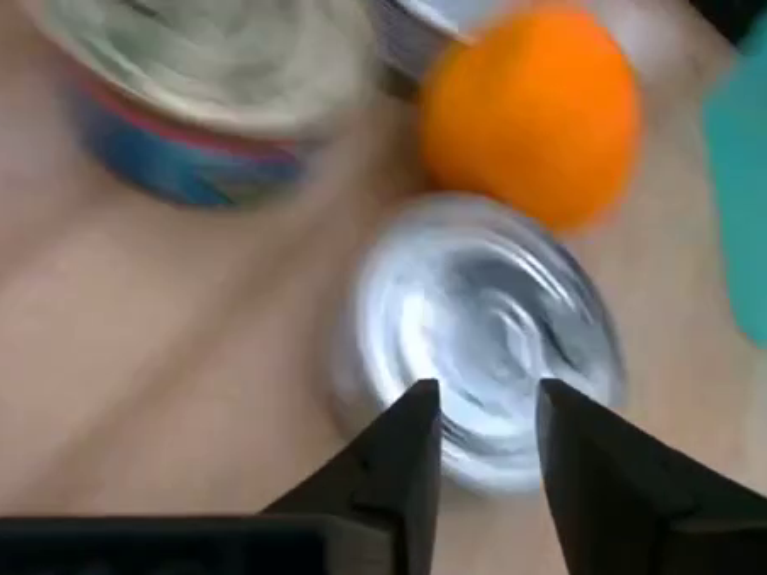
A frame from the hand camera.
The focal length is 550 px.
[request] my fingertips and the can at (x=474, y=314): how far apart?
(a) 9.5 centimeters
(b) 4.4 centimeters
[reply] (b)
